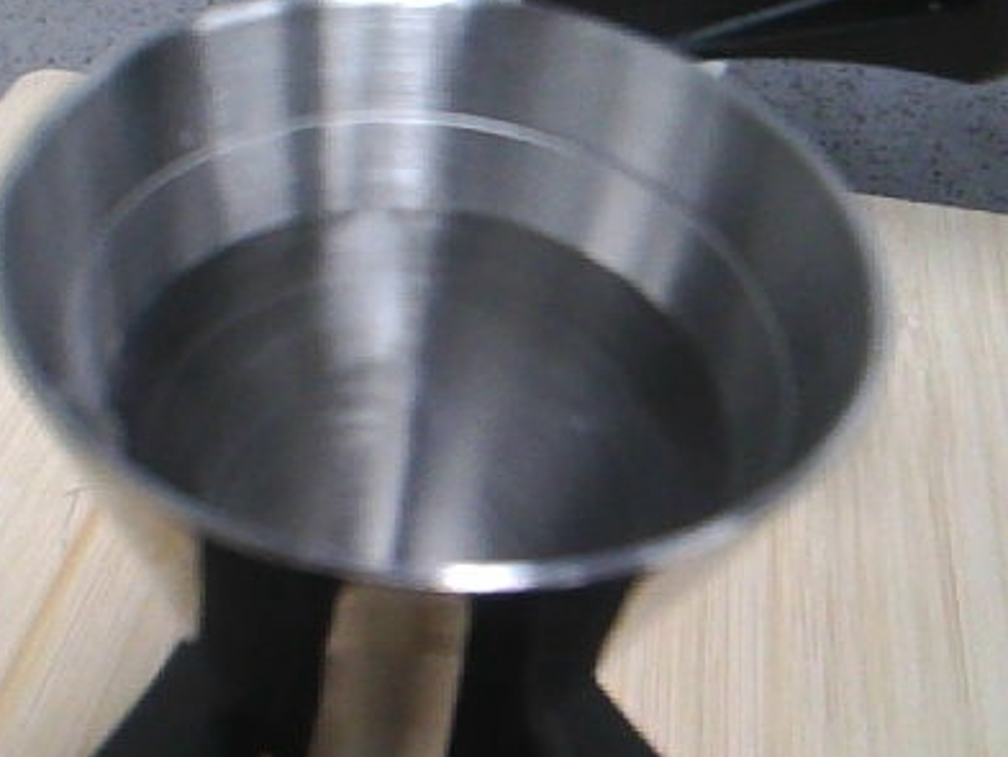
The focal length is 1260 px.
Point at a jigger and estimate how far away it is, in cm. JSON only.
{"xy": [421, 296], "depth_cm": 8.9}
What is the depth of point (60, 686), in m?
0.195
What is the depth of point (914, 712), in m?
0.197
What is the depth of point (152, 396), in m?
0.084
